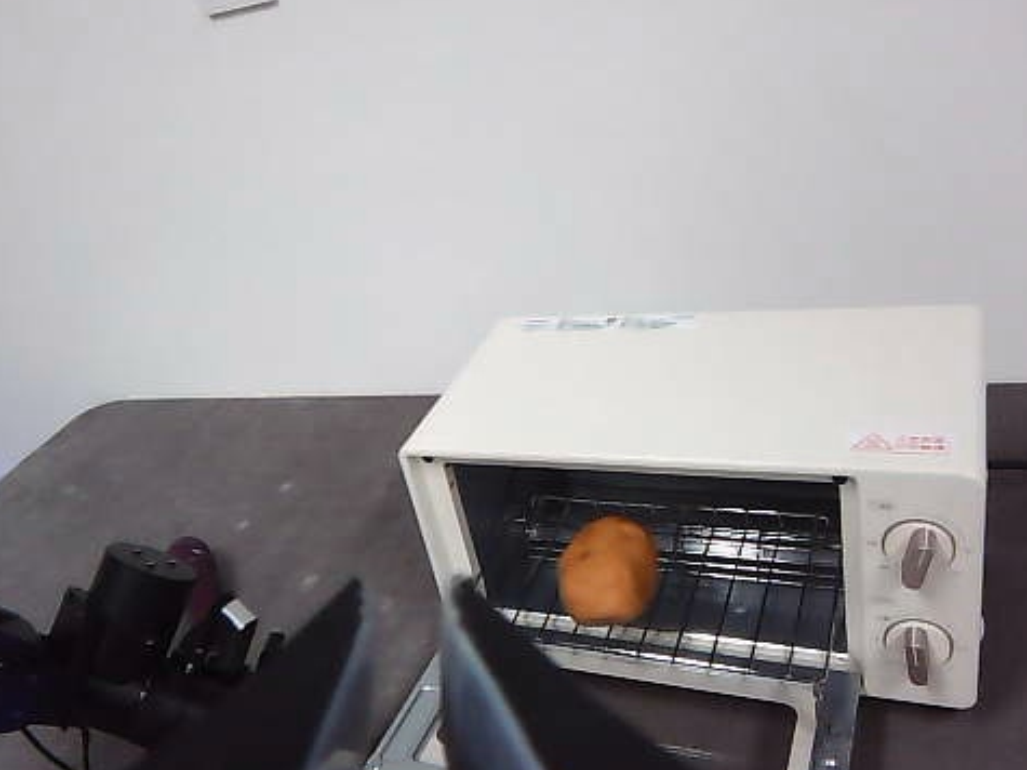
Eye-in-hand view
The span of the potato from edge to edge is 7cm.
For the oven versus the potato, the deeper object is the potato.
